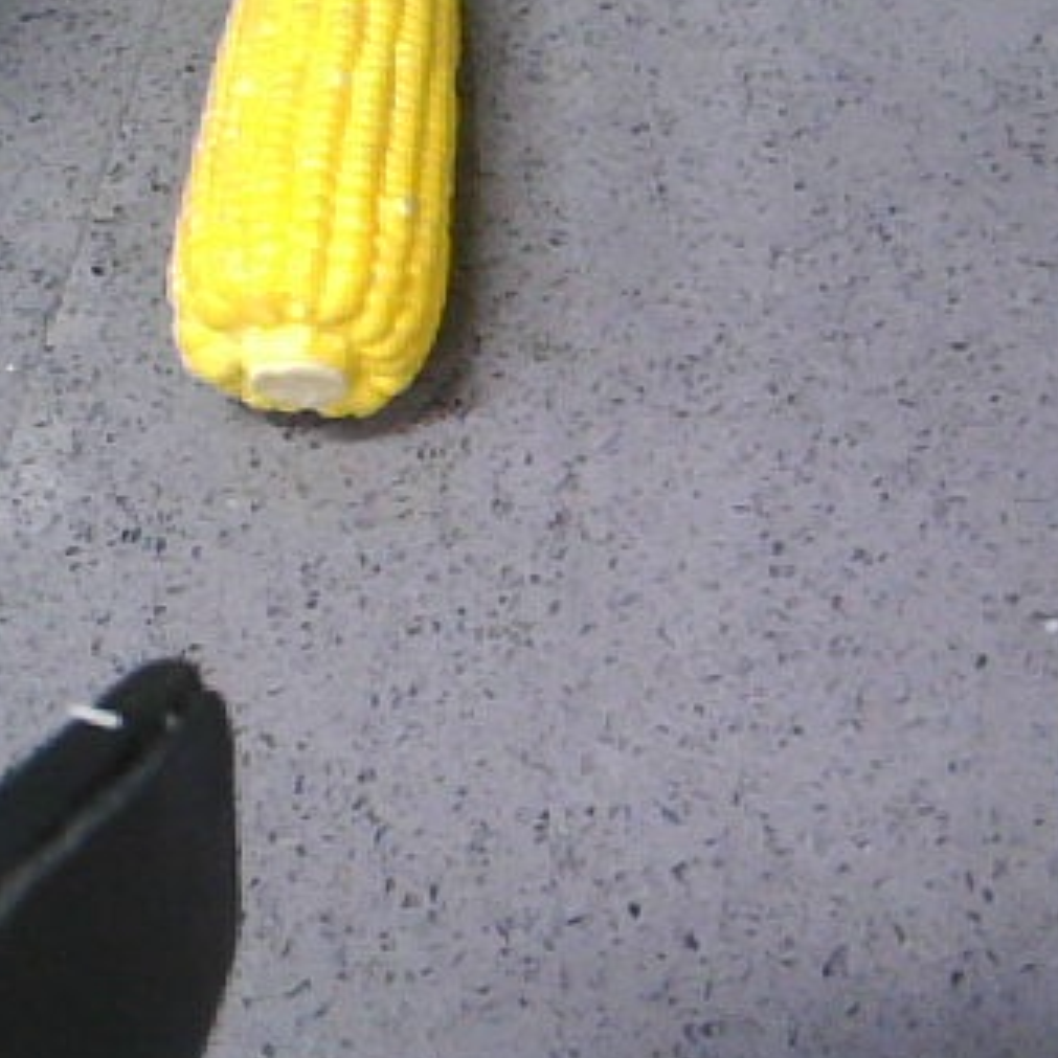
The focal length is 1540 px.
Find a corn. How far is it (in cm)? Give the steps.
Location: (312, 224)
Opposite edges: (210, 81), (458, 97)
Size in pixels = sqrt((458 - 210)**2 + (97 - 81)**2) = 249 px
Actual size ~ 4.9 cm
Distance = focal length * actual size / size in pixels = 1540 * 4.9 / 249 = 30.3 cm
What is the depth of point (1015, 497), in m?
0.295
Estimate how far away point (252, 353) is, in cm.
28.0
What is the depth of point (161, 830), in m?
0.100
